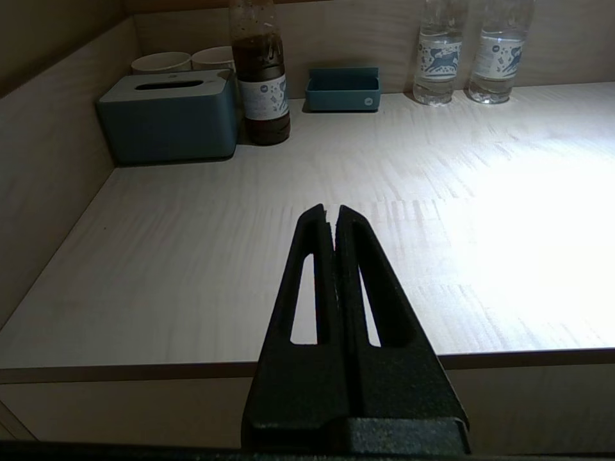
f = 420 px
sensor-to-pixel column 106, row 401 distance (cm)	34
direct distance pixel column 289, row 157–pixel column 120, row 177 (cm)	22
pixel column 506, row 33 rearward offset from pixel column 71, row 93 (cm)	14
